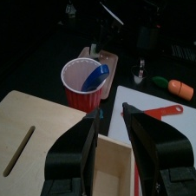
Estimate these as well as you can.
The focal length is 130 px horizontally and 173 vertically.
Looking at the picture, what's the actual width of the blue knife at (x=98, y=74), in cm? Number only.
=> 2.2
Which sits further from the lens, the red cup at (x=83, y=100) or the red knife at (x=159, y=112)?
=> red knife
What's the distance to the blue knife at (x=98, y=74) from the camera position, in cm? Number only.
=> 21.4
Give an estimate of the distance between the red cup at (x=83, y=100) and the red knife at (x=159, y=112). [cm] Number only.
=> 21.7
